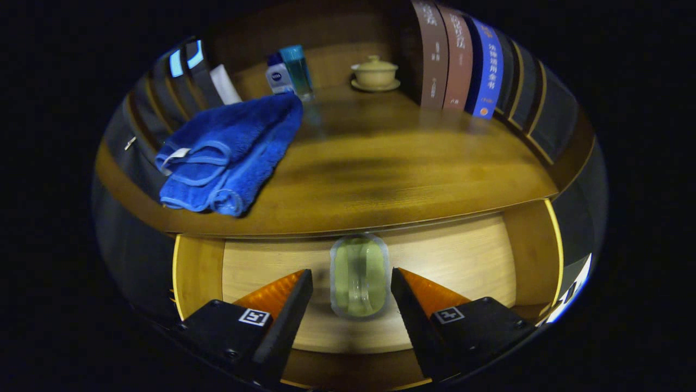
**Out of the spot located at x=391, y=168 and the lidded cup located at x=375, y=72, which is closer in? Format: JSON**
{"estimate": "spot located at x=391, y=168"}

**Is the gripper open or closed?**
It is open.

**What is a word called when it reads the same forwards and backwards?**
It is called a palindrome.

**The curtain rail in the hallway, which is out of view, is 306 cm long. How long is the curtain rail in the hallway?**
306 cm

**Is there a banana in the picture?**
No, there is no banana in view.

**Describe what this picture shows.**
A gripper with two dark and orange fingers reaches toward a greenish translucent object, with a wooden surface behind it holding a blue towel, bottles, a lidded cup and some books.

